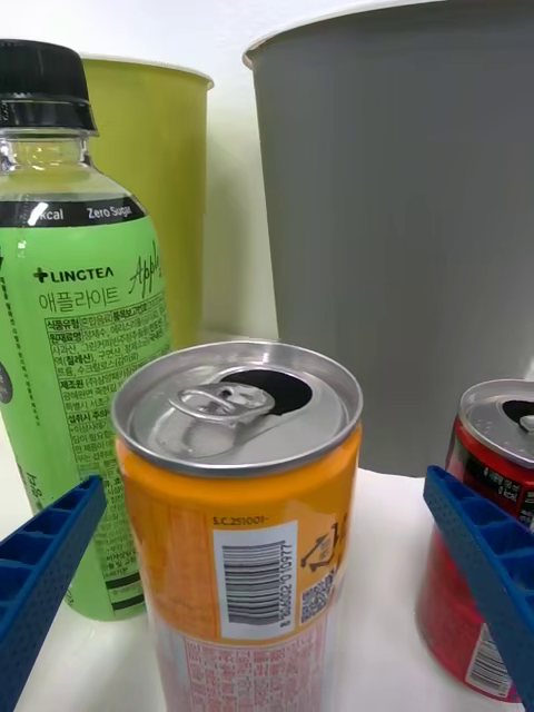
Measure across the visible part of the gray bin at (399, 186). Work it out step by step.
Real span ≈ 22.4 cm
Edges: (390, 9), (390, 471)
Apparent span = 471 − 9 = 462 px
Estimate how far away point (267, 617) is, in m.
0.086
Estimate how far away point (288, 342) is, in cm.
27.7
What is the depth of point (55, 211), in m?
0.121
